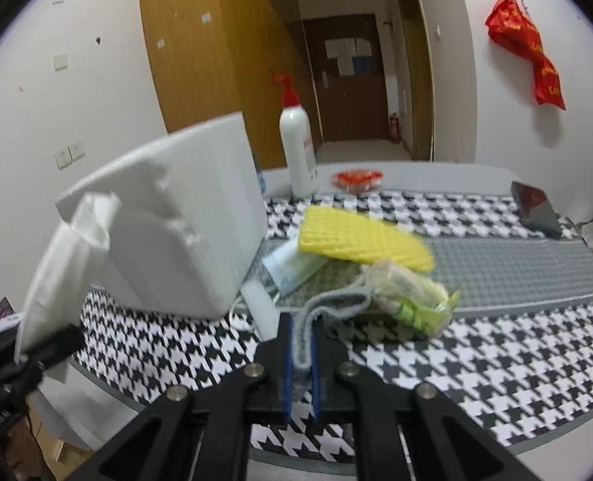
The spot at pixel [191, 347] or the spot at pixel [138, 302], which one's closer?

the spot at pixel [191, 347]

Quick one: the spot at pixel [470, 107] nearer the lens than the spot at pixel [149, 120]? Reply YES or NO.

YES

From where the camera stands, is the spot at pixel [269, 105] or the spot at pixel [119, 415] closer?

the spot at pixel [119, 415]

